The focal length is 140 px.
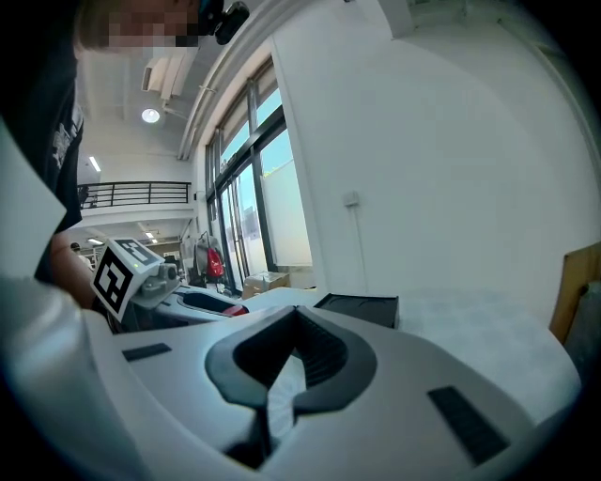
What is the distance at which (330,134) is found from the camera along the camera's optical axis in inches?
33.28

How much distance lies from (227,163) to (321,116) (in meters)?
2.174

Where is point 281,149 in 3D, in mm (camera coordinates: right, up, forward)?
(-239, 1112, 1610)

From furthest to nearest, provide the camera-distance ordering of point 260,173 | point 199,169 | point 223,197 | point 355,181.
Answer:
point 199,169
point 223,197
point 260,173
point 355,181

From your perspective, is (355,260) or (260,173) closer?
(355,260)

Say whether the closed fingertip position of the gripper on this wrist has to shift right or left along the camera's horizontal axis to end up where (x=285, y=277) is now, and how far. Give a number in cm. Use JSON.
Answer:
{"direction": "left", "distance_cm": 13.9}

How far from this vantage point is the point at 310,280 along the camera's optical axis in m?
1.589

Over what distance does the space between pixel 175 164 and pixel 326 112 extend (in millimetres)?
5358

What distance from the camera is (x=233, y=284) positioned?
278.3 centimetres

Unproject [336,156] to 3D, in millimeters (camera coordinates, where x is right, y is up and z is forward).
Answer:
(239, 539, 844)

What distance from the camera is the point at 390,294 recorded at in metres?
0.719

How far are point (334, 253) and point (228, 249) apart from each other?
2535 millimetres

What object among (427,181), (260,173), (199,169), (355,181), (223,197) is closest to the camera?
(427,181)

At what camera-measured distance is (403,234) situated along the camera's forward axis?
658 mm

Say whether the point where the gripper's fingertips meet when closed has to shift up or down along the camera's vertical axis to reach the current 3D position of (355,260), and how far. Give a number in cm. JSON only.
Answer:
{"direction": "down", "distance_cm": 8.6}

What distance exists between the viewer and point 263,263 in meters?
2.017

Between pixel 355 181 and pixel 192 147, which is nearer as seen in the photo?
pixel 355 181

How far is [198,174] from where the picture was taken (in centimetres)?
334.6

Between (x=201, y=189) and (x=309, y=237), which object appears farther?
(x=201, y=189)

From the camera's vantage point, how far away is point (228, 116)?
2648 mm

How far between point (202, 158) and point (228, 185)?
7.351ft

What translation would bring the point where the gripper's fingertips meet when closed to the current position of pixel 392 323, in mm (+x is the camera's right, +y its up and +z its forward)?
(218, -142, 156)

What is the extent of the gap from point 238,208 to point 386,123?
2331 millimetres

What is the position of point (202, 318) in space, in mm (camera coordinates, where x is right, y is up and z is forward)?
(-101, -82, 118)

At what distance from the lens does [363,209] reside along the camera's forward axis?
0.786m

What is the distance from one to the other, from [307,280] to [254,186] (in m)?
1.476

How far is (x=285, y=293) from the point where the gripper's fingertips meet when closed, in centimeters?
75.2
